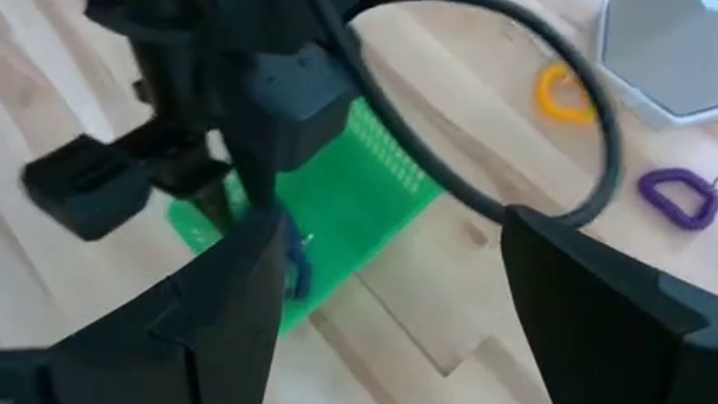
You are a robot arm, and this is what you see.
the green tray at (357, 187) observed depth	40.2 cm.
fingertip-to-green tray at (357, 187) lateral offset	0.8 cm to the left.
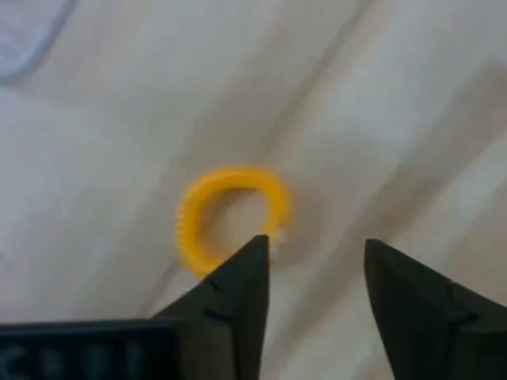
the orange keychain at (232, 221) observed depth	16.2 cm.
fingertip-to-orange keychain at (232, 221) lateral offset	3.7 cm to the left.
